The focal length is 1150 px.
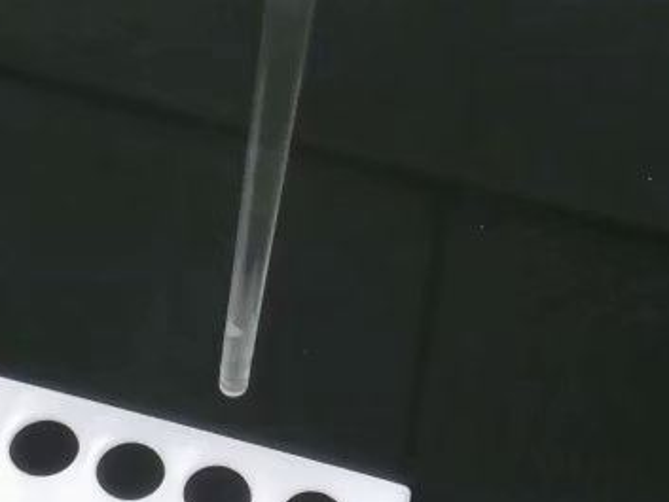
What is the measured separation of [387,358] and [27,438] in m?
0.197

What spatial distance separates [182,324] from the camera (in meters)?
0.524

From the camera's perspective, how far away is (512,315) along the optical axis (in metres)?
0.563

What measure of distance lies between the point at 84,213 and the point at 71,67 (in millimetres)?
110

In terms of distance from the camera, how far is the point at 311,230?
577 mm

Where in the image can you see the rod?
(273, 88)

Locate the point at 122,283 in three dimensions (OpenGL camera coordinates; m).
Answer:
(-0.098, -0.015, -0.533)

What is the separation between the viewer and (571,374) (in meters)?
0.546

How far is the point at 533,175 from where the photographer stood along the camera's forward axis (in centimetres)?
63.3

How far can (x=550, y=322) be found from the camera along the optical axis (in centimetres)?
56.5

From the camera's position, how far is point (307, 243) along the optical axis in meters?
0.571

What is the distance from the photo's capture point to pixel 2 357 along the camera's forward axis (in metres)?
0.496

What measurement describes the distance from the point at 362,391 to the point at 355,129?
173 millimetres

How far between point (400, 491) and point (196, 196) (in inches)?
9.95

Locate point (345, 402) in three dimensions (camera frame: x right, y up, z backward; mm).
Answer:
(5, -66, -512)

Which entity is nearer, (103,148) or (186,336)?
(186,336)

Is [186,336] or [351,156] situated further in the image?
[351,156]

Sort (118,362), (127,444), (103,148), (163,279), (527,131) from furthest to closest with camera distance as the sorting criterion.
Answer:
(527,131) > (103,148) > (163,279) > (118,362) > (127,444)
